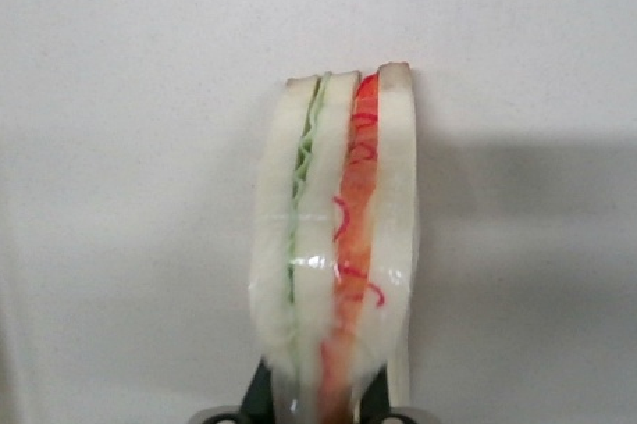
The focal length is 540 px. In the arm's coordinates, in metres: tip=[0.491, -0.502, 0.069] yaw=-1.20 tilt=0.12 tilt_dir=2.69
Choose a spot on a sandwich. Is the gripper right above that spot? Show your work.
Sandwich: at (335, 273)
Going straight down, the gripper lands at: (325, 382)
Offset right in the picture ≈ 0.007 m
Offset up in the picture ≈ 0.039 m
Picture right, in the arm's axes = (cos(yaw), sin(yaw)) = (cos(-1.20), sin(-1.20)) = (0.362, -0.932)
Picture up, in the arm's axes = (-sin(yaw), cos(yaw)) = (0.932, 0.362)
Move = offset right × picture right + offset up × picture up = 0.007 × (0.362, -0.932) + 0.039 × (0.932, 0.362) = (0.039, 0.008) m
Target = tip + move = (0.491, -0.502) + (0.039, 0.008) = (0.530, -0.494) m
Distance to move = √(0.039² + 0.008²) = 0.040 m
Lined up (within 0.02 m)? 0.040 ≥ 0.02, so no
